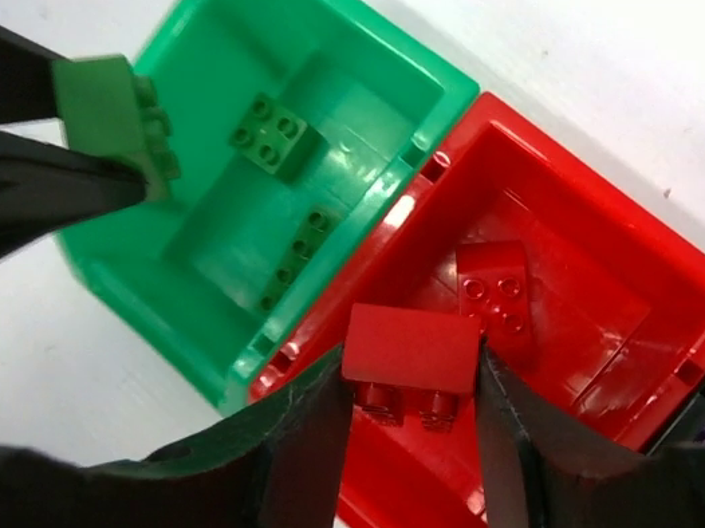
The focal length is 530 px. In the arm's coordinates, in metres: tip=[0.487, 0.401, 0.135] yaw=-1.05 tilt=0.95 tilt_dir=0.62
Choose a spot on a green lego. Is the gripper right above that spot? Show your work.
Green lego: at (114, 121)
Spot straight below the gripper: (411, 358)
Offset right in the picture ≈ -0.080 m
Offset up in the picture ≈ 0.066 m
Picture right, in the arm's axes = (cos(yaw), sin(yaw)) = (cos(-1.05), sin(-1.05)) = (0.498, -0.867)
Picture up, in the arm's axes = (-sin(yaw), cos(yaw)) = (0.867, 0.498)
Move = offset right · picture right + offset up · picture up = -0.080 · (0.498, -0.867) + 0.066 · (0.867, 0.498) = (0.017, 0.102) m
Target = tip + move = (0.487, 0.401) + (0.017, 0.102) = (0.504, 0.503) m
Length of the move = √(0.017² + 0.102²) = 0.103 m
Lined up (within 0.02 m)? 0.103 ≥ 0.02, so no
